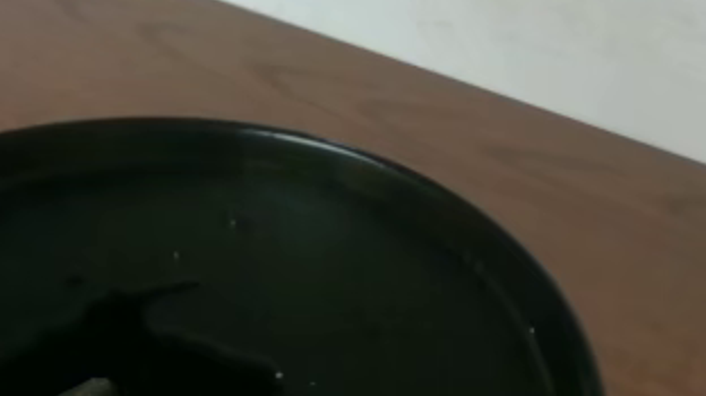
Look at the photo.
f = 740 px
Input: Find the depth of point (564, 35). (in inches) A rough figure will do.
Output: 22
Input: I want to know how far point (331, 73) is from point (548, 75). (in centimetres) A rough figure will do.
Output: 18
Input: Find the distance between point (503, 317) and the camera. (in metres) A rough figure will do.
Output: 0.37
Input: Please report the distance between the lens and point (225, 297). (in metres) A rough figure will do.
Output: 0.37
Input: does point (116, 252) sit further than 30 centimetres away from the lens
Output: yes
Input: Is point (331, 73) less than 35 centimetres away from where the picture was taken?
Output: no
